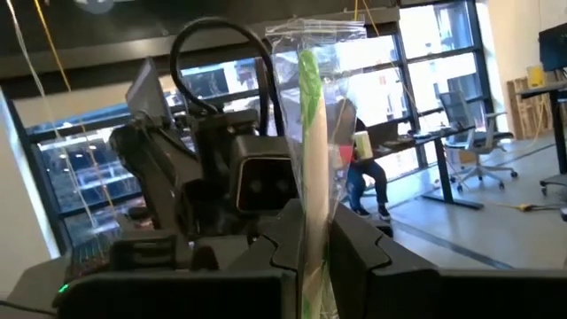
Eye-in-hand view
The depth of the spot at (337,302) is 82 mm.
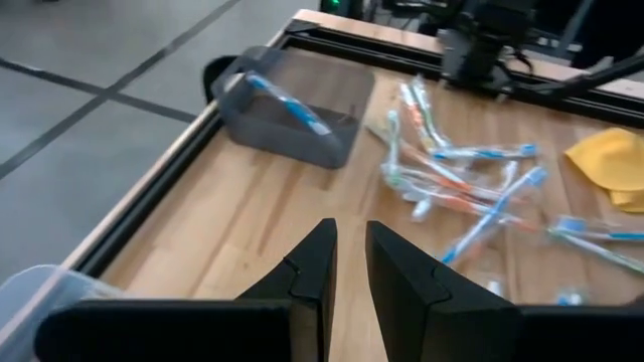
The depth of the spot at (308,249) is 82 mm.
